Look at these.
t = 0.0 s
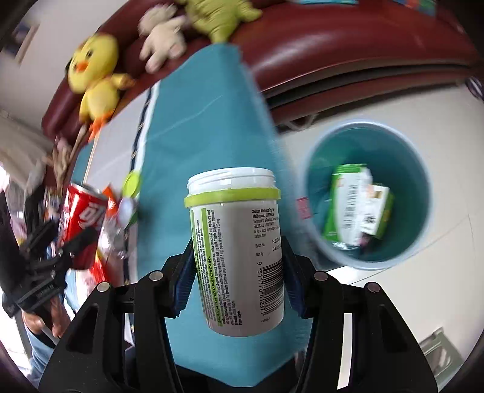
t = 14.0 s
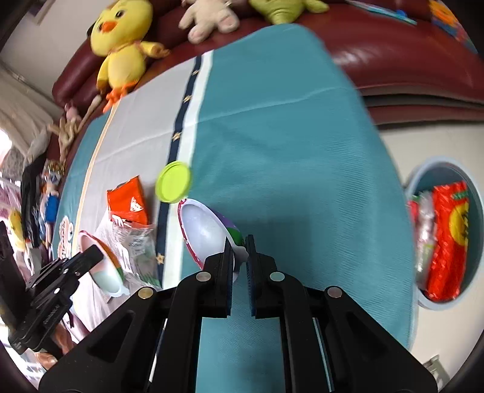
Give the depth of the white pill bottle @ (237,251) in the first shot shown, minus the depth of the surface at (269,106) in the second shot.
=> -13.4 cm
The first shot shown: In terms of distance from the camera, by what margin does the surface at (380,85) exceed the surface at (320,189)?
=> 9.9 cm
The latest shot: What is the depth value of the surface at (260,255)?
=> 9.6 cm
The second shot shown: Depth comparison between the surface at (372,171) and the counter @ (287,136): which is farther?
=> the counter @ (287,136)
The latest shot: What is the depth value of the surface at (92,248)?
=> 13.6 cm
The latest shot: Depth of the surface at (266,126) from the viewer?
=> 20.7 cm
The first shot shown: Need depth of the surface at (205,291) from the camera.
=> 8.7 cm
